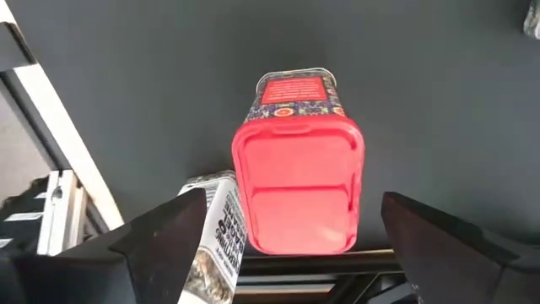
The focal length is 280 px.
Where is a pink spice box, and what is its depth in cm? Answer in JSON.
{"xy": [297, 193], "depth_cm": 10.4}
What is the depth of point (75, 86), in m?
0.177
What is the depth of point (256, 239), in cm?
11.8
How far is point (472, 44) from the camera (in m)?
0.145
